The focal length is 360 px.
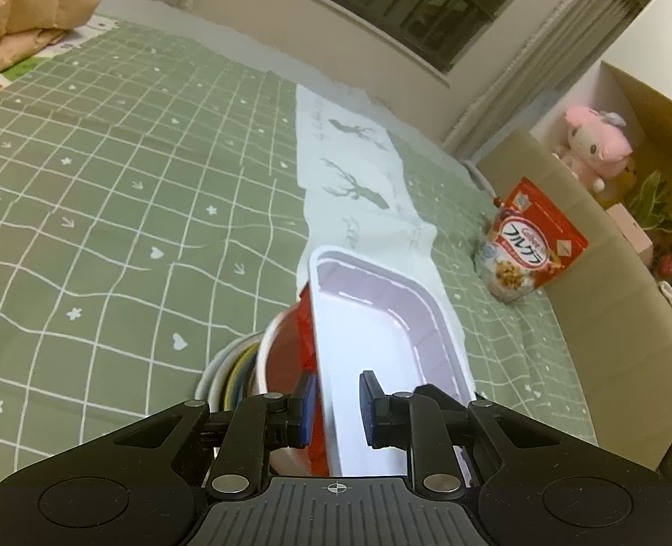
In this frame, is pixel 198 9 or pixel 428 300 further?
pixel 198 9

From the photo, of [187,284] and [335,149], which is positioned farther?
[335,149]

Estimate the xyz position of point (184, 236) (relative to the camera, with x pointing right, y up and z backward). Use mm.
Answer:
(-165, 42, -366)

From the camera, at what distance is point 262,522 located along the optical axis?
48 millimetres

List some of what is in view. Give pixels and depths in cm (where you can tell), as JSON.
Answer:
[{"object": "pale pink rectangular tray", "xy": [382, 340], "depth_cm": 24.9}, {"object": "white deer-print cloth", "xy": [348, 167], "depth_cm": 71.3}, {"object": "green grid cover", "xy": [94, 215], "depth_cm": 30.9}, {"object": "red bowl", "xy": [286, 354]}, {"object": "folded peach duvet", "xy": [13, 18]}, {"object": "red cereal bag", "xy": [526, 244], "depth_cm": 73.2}]

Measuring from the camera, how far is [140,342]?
26.5 centimetres

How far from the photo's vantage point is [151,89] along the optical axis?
512mm

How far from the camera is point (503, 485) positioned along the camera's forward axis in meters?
0.053

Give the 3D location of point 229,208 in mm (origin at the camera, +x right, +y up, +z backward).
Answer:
(-133, 82, -434)

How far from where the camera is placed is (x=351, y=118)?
3.052ft

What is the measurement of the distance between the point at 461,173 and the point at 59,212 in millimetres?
1299

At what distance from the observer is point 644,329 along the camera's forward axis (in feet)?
2.139

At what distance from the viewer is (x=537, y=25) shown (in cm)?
157.6

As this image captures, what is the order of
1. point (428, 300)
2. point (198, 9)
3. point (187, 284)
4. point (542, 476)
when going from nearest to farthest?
point (542, 476), point (428, 300), point (187, 284), point (198, 9)

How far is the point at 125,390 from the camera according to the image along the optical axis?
23.3cm

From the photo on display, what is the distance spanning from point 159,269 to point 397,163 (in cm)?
70.5

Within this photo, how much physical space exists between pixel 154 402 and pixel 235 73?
774 millimetres

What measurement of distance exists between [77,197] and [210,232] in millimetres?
163
